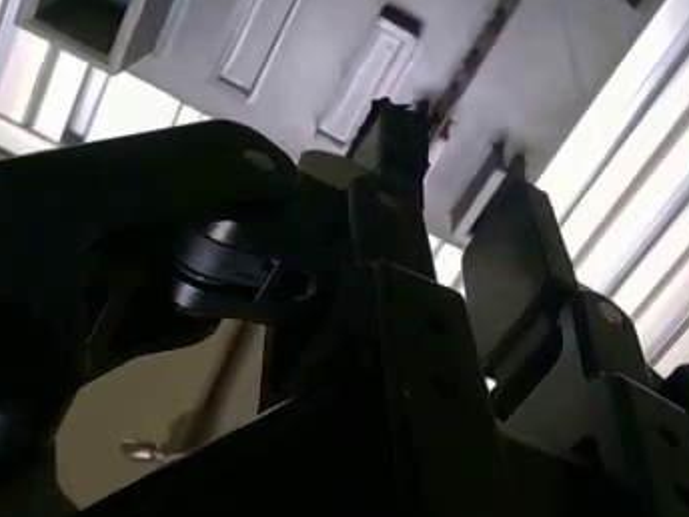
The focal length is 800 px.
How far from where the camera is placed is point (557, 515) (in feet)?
0.263

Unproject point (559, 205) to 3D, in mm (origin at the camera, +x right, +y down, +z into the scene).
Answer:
(93, -23, 333)

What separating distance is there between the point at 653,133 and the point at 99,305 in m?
0.278

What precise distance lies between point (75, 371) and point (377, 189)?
0.185ft

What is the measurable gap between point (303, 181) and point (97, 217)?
3.1 cm

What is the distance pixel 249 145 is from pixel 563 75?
221 mm

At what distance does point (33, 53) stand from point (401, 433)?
307 millimetres

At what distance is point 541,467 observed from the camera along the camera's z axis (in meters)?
0.085

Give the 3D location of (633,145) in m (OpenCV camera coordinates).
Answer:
(0.119, -0.047, 0.315)

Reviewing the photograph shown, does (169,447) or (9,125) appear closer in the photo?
(9,125)

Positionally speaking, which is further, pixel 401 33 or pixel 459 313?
pixel 401 33

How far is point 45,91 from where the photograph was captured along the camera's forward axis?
1.117 feet

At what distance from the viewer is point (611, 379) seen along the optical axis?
9.5 centimetres

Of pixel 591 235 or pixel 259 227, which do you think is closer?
pixel 259 227

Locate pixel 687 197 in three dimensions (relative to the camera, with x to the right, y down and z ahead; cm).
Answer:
(14.6, -2.6, 32.2)

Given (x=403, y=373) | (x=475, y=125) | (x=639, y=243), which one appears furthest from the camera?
(x=639, y=243)

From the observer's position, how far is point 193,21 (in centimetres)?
30.8

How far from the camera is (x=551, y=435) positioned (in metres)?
0.102

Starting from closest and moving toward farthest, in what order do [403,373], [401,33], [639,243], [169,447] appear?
[403,373] → [401,33] → [639,243] → [169,447]

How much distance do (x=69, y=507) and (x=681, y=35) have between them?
0.289 metres

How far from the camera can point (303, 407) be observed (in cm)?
8.4

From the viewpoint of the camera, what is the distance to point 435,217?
1.095 ft

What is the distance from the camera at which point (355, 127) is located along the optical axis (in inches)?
12.28
